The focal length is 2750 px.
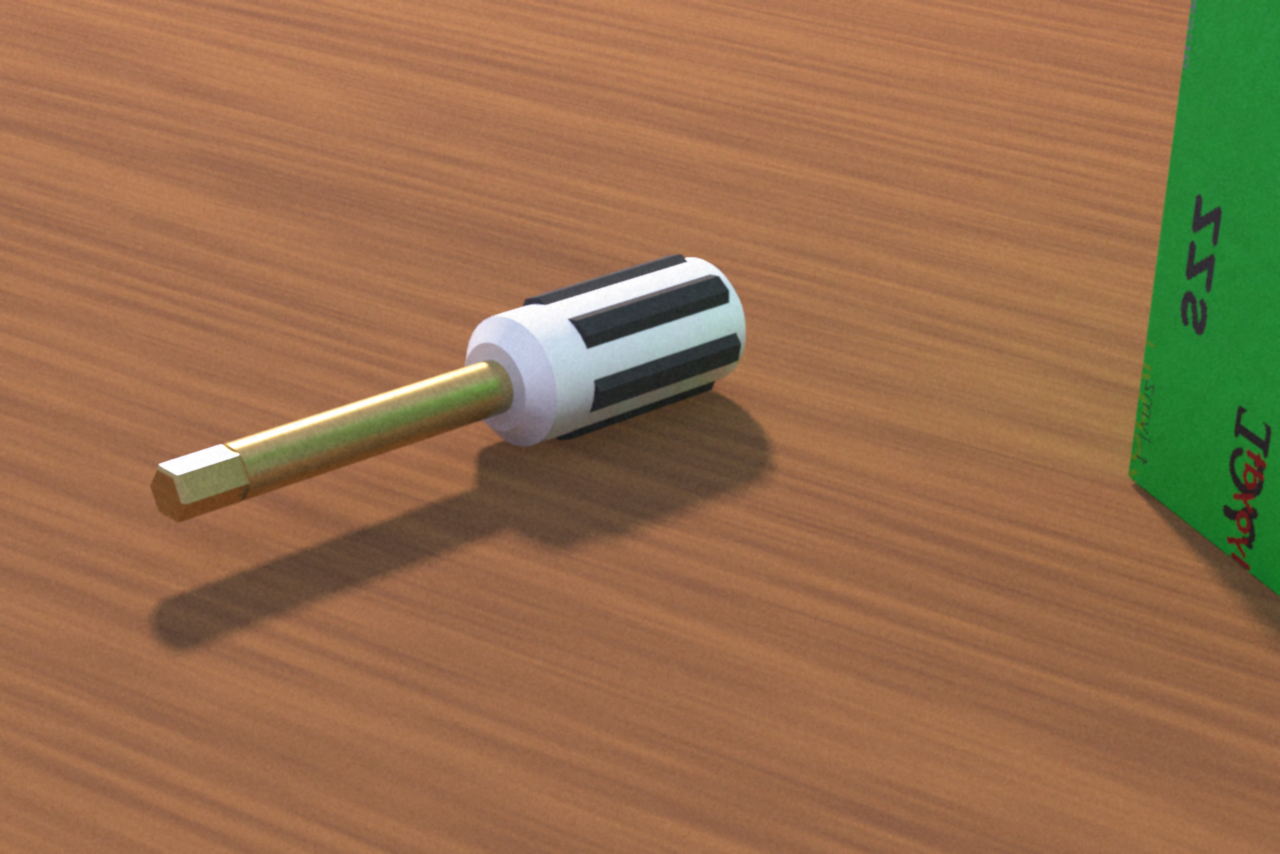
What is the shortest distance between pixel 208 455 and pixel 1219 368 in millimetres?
131

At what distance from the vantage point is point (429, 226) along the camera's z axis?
18.25 inches

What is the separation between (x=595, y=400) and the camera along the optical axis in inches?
14.87

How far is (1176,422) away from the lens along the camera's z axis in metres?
0.37

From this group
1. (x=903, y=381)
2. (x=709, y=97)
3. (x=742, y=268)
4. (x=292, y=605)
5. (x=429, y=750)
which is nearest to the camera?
(x=429, y=750)

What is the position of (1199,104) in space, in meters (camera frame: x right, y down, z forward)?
(0.072, -0.042, 0.356)

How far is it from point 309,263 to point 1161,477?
5.78 inches

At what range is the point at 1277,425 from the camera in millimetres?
347

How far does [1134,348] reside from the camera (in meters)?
0.43

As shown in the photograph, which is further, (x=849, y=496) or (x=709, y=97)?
(x=709, y=97)

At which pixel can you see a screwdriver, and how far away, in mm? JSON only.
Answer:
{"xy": [505, 383], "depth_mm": 373}

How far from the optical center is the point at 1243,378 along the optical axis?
13.89 inches

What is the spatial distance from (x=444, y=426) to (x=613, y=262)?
3.62 inches

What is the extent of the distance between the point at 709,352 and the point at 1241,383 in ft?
0.25

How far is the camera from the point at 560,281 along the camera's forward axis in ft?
1.45

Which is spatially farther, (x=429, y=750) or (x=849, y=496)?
(x=849, y=496)

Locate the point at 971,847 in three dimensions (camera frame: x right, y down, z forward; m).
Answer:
(0.035, 0.045, 0.294)

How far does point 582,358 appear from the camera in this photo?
37.5cm
